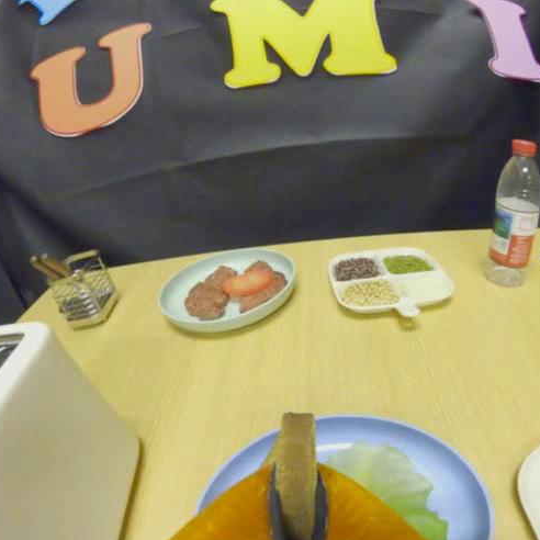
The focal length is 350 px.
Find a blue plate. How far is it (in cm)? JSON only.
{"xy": [460, 499], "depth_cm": 20.4}
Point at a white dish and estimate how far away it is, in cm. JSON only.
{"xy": [240, 258], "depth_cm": 57.9}
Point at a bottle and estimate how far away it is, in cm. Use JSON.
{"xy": [518, 187], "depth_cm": 37.0}
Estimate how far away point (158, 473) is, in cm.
25.9
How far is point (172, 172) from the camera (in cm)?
66.0
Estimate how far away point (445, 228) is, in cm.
77.3
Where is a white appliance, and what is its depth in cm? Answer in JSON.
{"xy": [51, 480], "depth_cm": 14.7}
